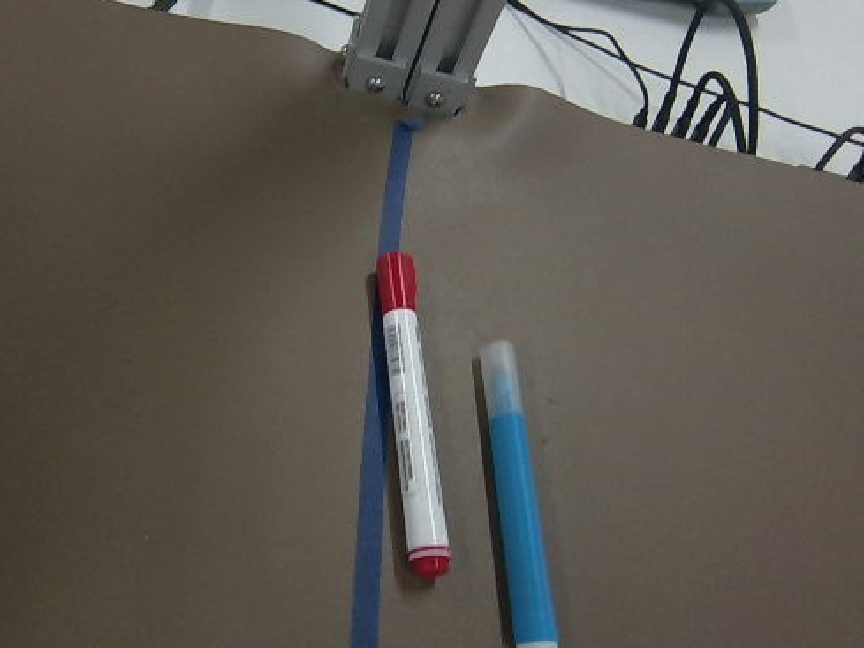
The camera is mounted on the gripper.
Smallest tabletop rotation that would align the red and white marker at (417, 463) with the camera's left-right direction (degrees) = 83
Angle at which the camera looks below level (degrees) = 54
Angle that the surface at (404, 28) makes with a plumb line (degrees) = 1
